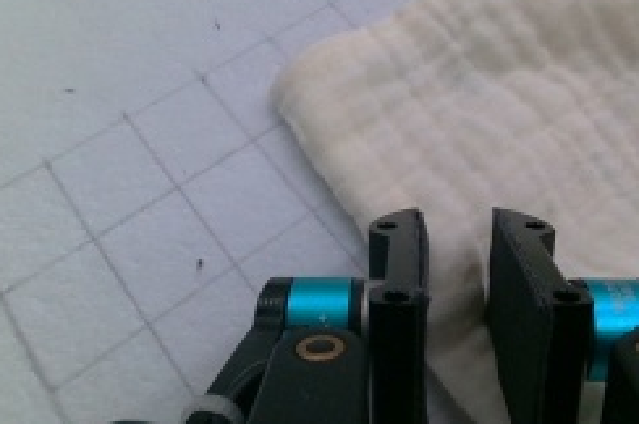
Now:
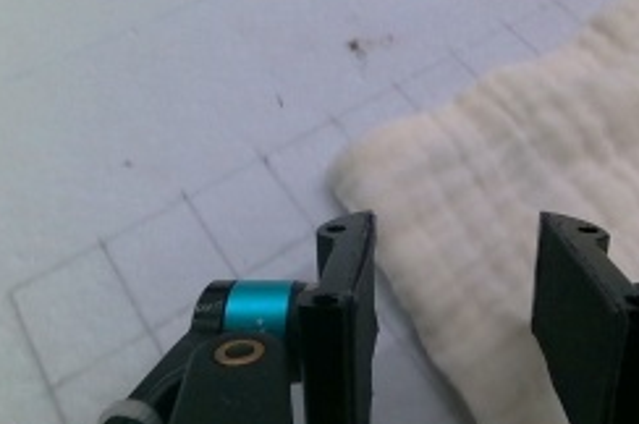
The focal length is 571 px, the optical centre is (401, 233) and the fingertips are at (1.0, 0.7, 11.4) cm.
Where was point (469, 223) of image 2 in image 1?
[407, 130]
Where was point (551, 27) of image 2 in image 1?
out of view
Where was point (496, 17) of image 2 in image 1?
out of view
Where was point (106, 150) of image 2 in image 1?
[48, 79]
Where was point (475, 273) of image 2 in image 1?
[414, 174]
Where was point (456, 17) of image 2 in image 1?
out of view
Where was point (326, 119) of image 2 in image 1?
[262, 38]
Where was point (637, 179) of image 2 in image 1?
[575, 81]
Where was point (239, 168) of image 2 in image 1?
[178, 88]
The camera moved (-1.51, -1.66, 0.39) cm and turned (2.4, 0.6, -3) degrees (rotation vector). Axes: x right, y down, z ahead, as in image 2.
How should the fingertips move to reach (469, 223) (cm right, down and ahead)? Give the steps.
Match in image 1: (407, 130)
Lens distortion: small
Without the rotation = (407, 130) rotated by (-2.4, -0.6, 3) degrees = (406, 155)
Parallax in y = 155 - 223 = -68 px
Pixels from centre = 155 - 233 = -78 px
Depth = (focal length · move down - pixels from centre · move ahead) / parallax = (571 · (-1.66) - (-78) · 0.39) / (-68) = (-947.86 - (-30.42)) / (-68) = -917.44 / (-68) = 13.5 cm
Right of the camera = (x - centre x) · depth / focal length = (469 - 401) · 13.5 / 571 = 1.6 cm
Down from the camera = (y - centre y) · depth / focal length = (223 - 233) · 13.5 / 571 = -0.2 cm
From the fingertips = (right, down, depth) - fingertips = (1.6, -0.2, 13.5) - (1.0, 0.7, 11.4) = (0.6, -0.9, 2.1) cm
Between the fingers? no
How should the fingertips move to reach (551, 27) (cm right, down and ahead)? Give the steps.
Match in image 1: out of view, so can't triangulate
Depth ≈ 16.2 cm
Right of the camera = (x - centre x) · depth / focal length = (551 - 401) · 16.2 / 571 = 4.3 cm
Down from the camera = (y - centre y) · depth / focal length = (27 - 233) · 16.2 / 571 = -5.8 cm
From the fingertips = (right, down, depth) - fingertips = (4.3, -5.8, 16.2) - (1.0, 0.7, 11.4) = (3.3, -6.5, 4.8) cm
Between the fingers? no
